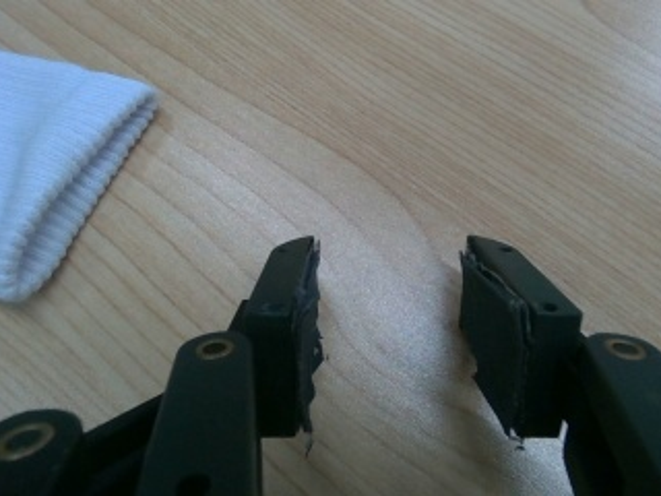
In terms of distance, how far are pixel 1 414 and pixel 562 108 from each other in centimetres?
17.2

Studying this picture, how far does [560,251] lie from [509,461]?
54 mm

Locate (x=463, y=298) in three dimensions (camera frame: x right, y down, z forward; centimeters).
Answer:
(3.2, 1.2, 10.5)

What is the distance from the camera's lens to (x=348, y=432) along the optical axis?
10.3 cm

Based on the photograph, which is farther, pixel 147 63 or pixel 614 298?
pixel 147 63

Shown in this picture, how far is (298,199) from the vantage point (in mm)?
127

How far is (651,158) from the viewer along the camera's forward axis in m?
0.123

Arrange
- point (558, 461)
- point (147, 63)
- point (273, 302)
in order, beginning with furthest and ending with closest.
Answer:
point (147, 63) → point (558, 461) → point (273, 302)

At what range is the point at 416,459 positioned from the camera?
0.327ft

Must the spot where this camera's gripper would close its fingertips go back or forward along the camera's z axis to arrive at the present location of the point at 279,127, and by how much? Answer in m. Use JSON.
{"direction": "forward", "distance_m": 0.025}

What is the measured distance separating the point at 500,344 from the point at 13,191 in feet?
0.413

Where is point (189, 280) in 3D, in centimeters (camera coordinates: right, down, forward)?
(-3.7, 0.8, 12.1)

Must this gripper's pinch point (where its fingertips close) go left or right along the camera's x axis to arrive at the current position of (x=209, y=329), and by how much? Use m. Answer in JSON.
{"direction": "left", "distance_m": 0.045}

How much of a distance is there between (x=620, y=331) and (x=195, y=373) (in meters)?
0.100

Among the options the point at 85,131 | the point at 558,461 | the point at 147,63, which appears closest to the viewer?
the point at 558,461

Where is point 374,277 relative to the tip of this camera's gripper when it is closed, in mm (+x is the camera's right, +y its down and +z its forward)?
(-3, 1, 5)

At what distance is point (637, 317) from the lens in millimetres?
107

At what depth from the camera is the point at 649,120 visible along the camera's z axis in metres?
0.128

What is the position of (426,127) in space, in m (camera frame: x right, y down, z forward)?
(0.029, -0.036, 0.133)

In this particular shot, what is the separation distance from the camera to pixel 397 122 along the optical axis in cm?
13.4

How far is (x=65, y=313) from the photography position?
0.120 metres

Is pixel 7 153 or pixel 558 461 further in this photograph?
pixel 7 153

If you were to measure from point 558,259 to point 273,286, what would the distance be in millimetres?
78

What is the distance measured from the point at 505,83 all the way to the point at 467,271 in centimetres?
7.8

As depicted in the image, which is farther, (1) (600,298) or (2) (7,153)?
(2) (7,153)

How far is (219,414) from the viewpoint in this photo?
2.19 inches

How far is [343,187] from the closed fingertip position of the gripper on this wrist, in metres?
0.030
